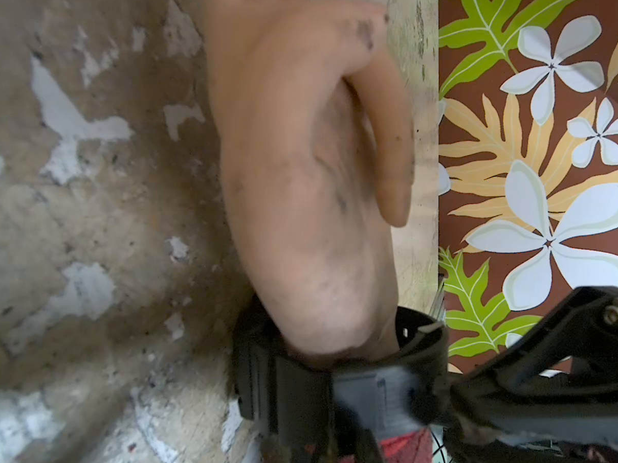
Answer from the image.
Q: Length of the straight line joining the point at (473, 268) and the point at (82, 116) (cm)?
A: 68.5 cm
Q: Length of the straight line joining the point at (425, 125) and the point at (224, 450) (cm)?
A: 43.9 cm
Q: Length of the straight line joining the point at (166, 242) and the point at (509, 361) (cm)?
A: 11.1 cm
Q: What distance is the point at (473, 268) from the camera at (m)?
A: 0.649 m
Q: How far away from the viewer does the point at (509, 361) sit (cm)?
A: 10.1 cm
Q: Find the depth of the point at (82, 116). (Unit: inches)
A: 3.5 in
